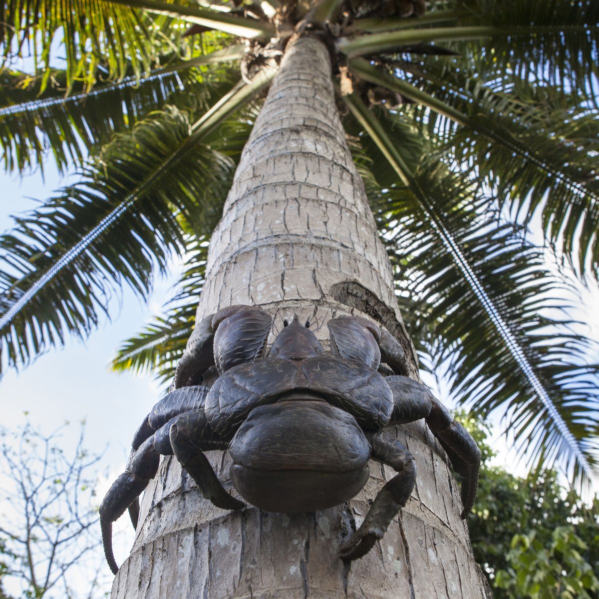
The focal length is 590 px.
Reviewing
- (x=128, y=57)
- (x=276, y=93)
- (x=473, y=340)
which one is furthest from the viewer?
(x=128, y=57)

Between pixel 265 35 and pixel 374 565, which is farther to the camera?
pixel 265 35

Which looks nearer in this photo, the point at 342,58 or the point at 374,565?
the point at 374,565

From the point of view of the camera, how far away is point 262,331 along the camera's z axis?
1.32 meters

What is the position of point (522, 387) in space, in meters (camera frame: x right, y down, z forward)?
(1.54, 0.61, 4.07)

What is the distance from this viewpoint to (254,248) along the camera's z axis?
197cm

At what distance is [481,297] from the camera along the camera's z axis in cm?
428

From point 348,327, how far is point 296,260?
54cm

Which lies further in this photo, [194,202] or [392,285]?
[194,202]

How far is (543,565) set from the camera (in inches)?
183

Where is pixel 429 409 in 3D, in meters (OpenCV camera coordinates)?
(0.28, 0.24, 1.28)

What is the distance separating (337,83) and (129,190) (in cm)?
183

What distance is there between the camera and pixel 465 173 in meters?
4.72

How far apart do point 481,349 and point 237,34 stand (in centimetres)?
311

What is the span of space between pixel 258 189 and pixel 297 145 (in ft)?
1.37

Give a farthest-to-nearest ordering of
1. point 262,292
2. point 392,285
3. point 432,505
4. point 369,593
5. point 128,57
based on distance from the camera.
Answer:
1. point 128,57
2. point 392,285
3. point 262,292
4. point 432,505
5. point 369,593

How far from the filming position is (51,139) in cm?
502

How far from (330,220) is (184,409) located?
1050 millimetres

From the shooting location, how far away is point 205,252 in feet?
17.6

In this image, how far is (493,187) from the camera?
4645mm

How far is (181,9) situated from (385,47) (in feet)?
5.25

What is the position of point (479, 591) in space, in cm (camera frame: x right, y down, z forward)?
(36, 59, 118)

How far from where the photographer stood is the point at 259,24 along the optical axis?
4.59 m
